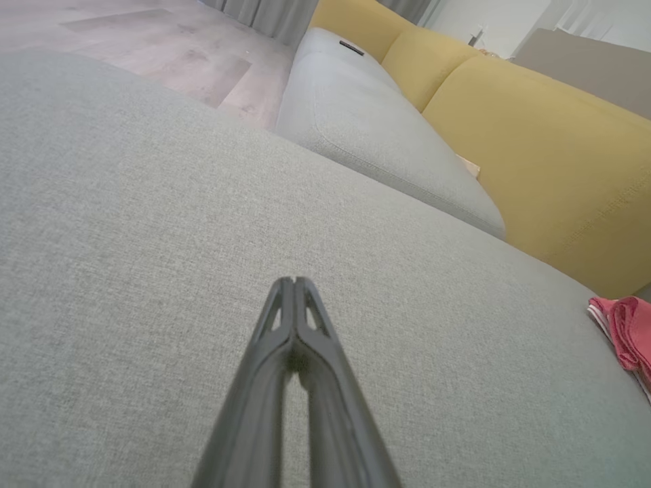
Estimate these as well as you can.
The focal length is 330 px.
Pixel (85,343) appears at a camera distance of 14.3 centimetres.
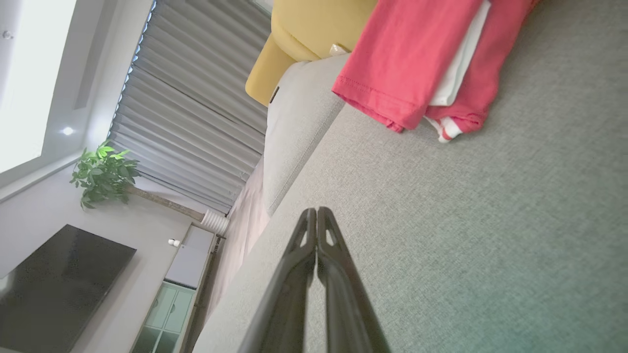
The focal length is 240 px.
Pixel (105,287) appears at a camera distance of 215.0 centimetres.
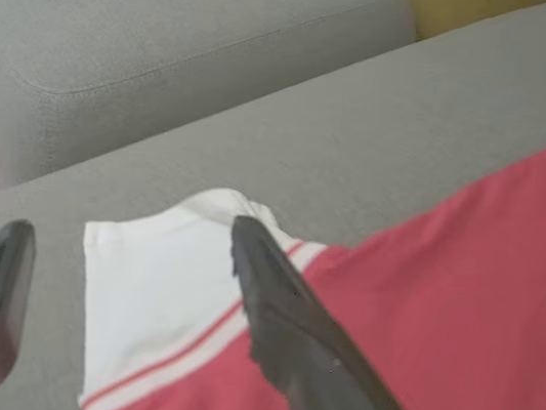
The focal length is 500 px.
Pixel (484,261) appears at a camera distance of 31.2 centimetres.
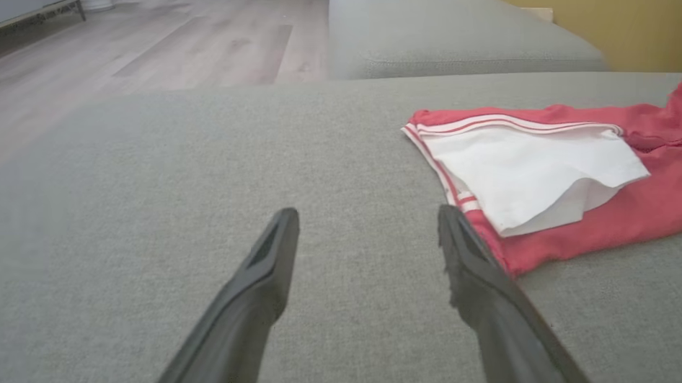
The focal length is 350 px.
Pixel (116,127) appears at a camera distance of 37.8 centimetres.
